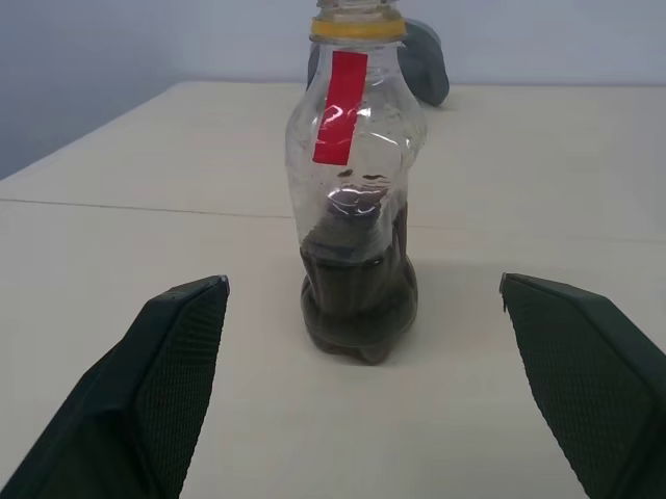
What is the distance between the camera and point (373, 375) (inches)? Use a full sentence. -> The camera is separated from point (373, 375) by 7.9in.
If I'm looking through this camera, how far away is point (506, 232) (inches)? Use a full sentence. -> Seen from the camera, point (506, 232) lies at a depth of 11.5in.
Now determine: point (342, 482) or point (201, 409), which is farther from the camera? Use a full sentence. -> Out of point (342, 482) and point (201, 409), the one further from the camera is point (342, 482).
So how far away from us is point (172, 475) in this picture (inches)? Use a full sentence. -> The picture puts point (172, 475) at a depth of 2.7in.
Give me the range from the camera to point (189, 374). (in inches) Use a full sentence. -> Point (189, 374) has a depth from the camera of 3.0in.
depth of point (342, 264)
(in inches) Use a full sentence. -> In camera coordinates, point (342, 264) has a depth of 6.6in.
